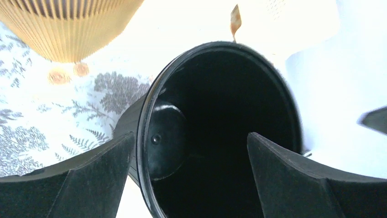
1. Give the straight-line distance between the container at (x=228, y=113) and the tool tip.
About 9.1in
